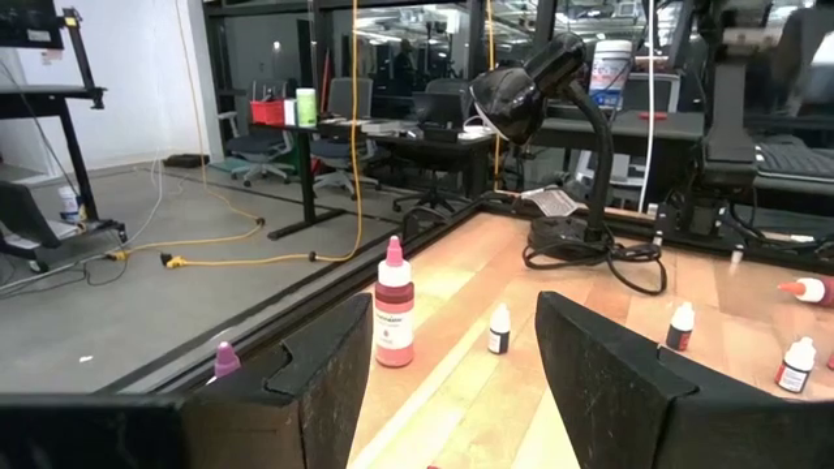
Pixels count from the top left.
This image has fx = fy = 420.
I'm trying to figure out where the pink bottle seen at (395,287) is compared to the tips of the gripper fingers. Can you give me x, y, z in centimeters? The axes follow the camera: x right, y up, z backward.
[-3.1, -2.2, -24.6]
